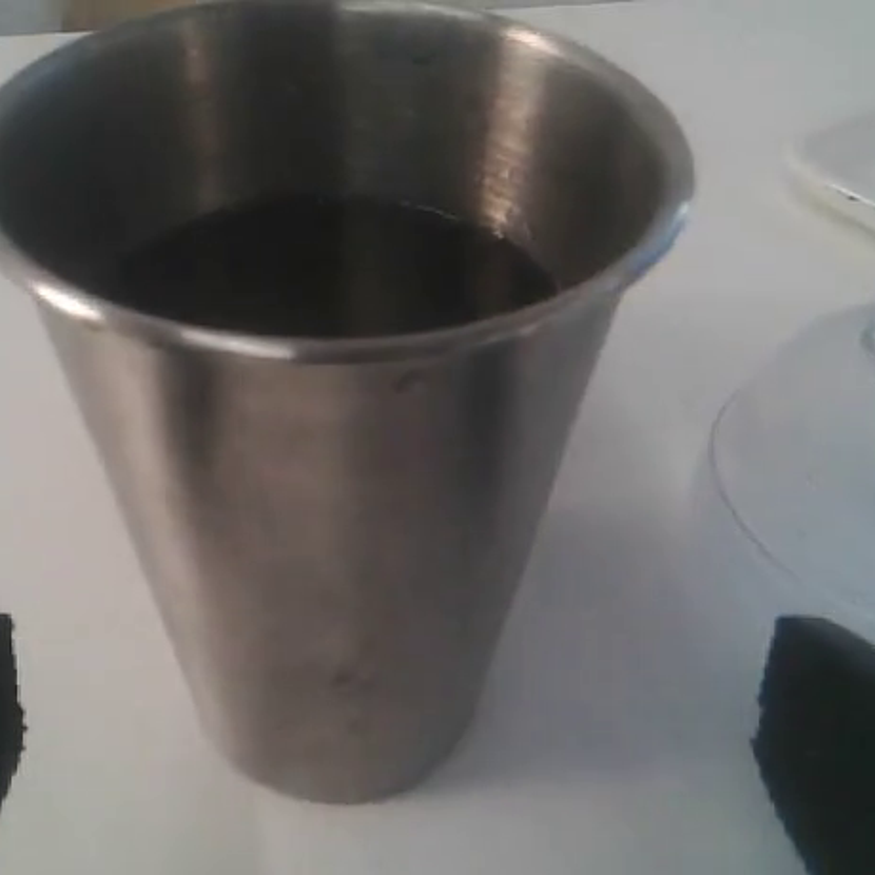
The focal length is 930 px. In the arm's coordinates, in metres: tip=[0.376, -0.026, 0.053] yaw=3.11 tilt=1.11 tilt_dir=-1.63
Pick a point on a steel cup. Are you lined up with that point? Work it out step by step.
Steel cup: at (341, 474)
Where the gripper would land, going straight down: (365, 850)
Error right in the picture ≈ -0.007 m
Error up in the picture ≈ 0.005 m
Picture right, in the arm's axes = (cos(yaw), sin(yaw)) = (cos(3.11), sin(3.11)) = (-1.000, 0.032)
Picture up, in the arm's axes = (-sin(yaw), cos(yaw)) = (-0.032, -1.000)
Move = error right × picture right + error up × picture up = -0.007 × (-1.000, 0.032) + 0.005 × (-0.032, -1.000) = (0.007, -0.005) m
Goal = tip + move = (0.376, -0.026) + (0.007, -0.005) = (0.383, -0.031) m
Distance to move = √(0.007² + (-0.005)²) = 0.009 m
Lined up (within 0.02 m)? 0.009 < 0.02, so yes
